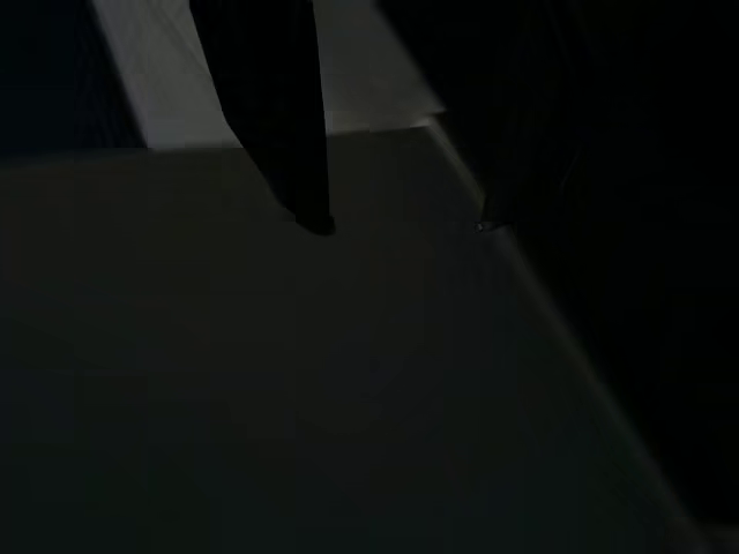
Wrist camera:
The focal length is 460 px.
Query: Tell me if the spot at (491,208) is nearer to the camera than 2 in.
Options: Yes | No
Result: No
